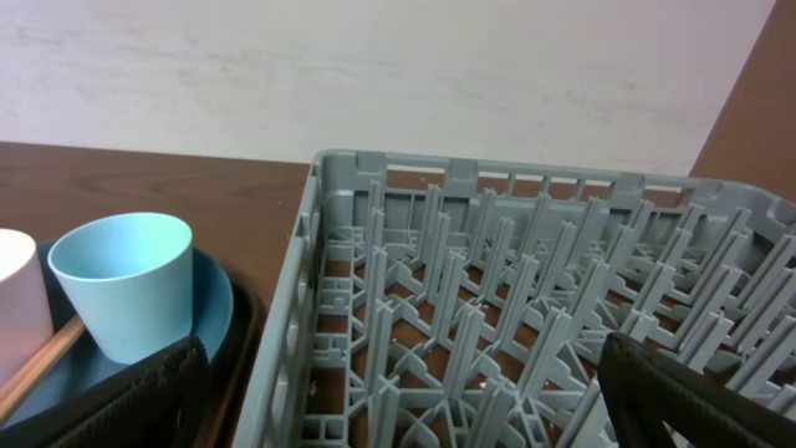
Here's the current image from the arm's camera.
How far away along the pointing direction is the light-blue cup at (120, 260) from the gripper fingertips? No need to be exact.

17 cm

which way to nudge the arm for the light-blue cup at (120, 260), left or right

Left

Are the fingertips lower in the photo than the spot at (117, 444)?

No

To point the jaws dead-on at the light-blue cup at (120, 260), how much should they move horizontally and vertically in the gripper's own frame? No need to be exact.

19 cm left, 7 cm down

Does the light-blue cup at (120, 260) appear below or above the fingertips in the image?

Above

